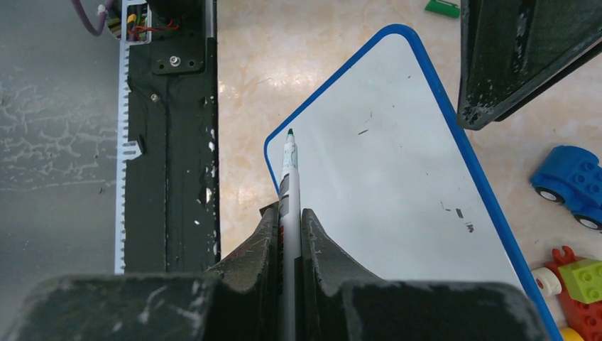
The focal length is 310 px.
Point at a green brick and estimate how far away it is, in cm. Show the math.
Pixel: (580, 273)
Edges: (580, 261), (580, 301)
Span in pixels = 301 - 261 = 40 px
Actual span ≈ 3.8 cm
Depth = focal length × actual span / span in pixels = 310 × 3.8 / 40 = 29.4 cm
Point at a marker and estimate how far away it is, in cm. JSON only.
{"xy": [289, 195], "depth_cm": 14.0}
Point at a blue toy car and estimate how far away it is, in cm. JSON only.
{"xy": [567, 177], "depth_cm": 30.9}
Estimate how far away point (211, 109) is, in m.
0.392
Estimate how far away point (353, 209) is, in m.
0.246
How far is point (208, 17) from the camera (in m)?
0.407
